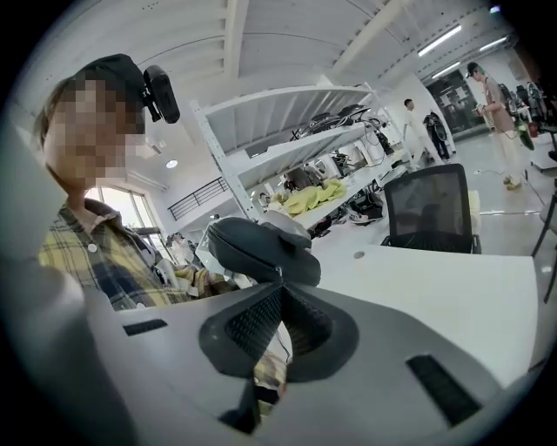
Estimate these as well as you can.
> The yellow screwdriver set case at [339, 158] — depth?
I don't see a yellow screwdriver set case.
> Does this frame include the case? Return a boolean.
True
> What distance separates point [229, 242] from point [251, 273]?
3.4 centimeters.
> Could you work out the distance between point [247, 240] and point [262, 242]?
1.3 centimeters.
